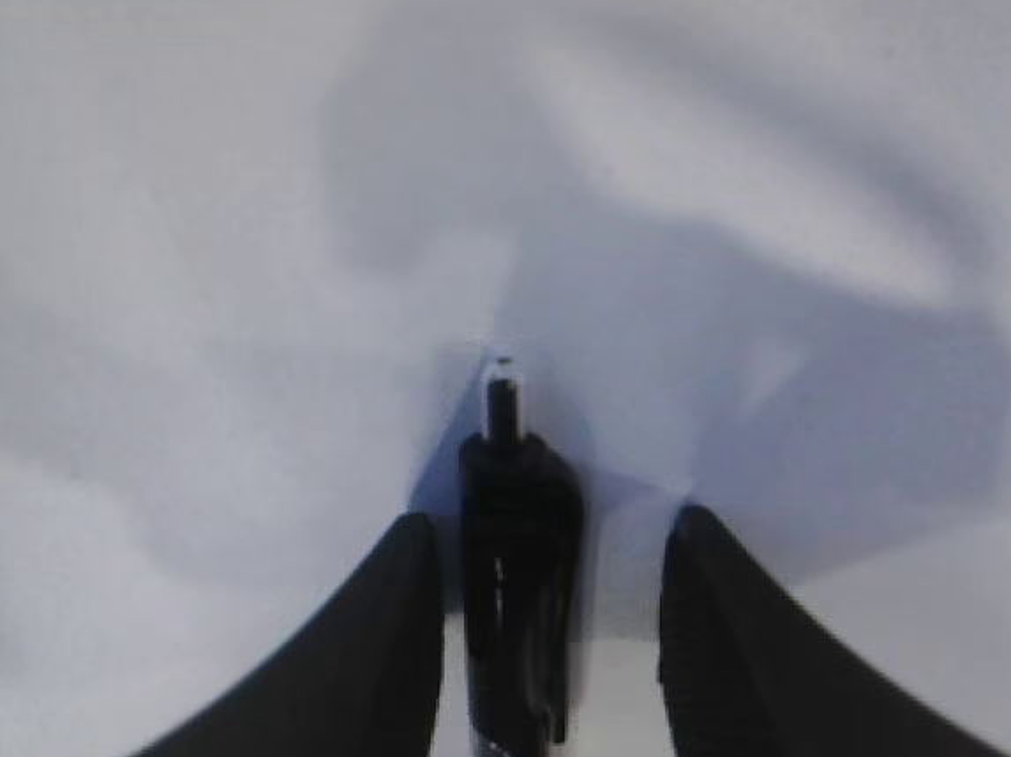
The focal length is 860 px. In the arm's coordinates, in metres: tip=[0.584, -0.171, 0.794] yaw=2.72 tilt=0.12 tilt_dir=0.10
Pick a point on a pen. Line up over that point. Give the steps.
Pen: at (521, 494)
Spot straight below the gripper: (545, 535)
Gap right in the image ≈ -0.002 m
Gap up in the image ≈ 0.013 m
Image right, in the arm's axes = (cos(yaw), sin(yaw)) = (cos(2.72), sin(2.72)) = (-0.912, 0.409)
Image up, in the arm's axes = (-sin(yaw), cos(yaw)) = (-0.409, -0.912)
Move = gap right × image right + gap up × image up = -0.002 × (-0.912, 0.409) + 0.013 × (-0.409, -0.912) = (-0.003, -0.013) m
Target = tip + move = (0.584, -0.171) + (-0.003, -0.013) = (0.581, -0.184) m
Length of the move = √((-0.003)² + (-0.013)²) = 0.013 m
Already lined up (within 0.02 m)? 0.013 < 0.02, so yes
